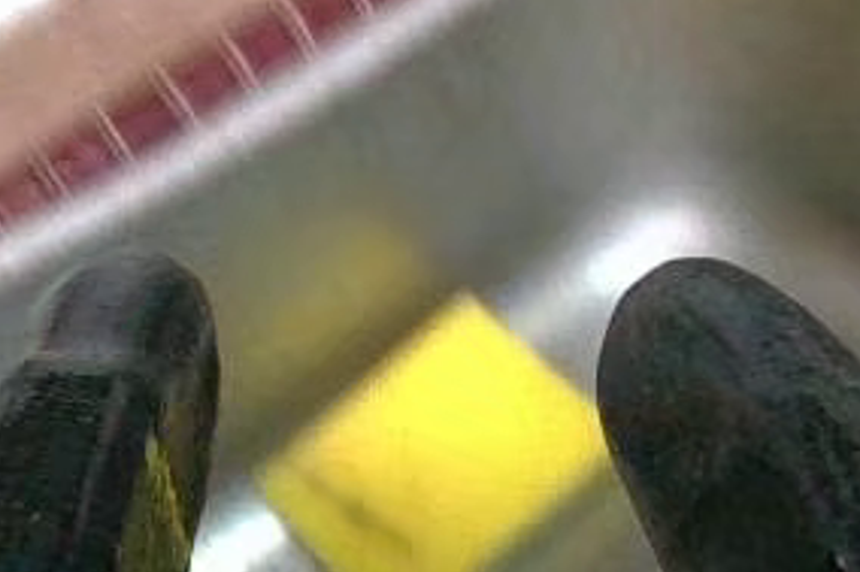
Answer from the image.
[request] For this image, determine the depth of the yellow sponge at pixel column 413, row 488.
A: 81.4 centimeters B: 17.4 centimeters C: 37.7 centimeters D: 8.1 centimeters
[reply] C: 37.7 centimeters
[request] For a two-finger grasp, how wide is the yellow sponge at pixel column 413, row 488?
A: 2.7 centimeters B: 5.1 centimeters C: 9.3 centimeters D: 1.5 centimeters
[reply] C: 9.3 centimeters
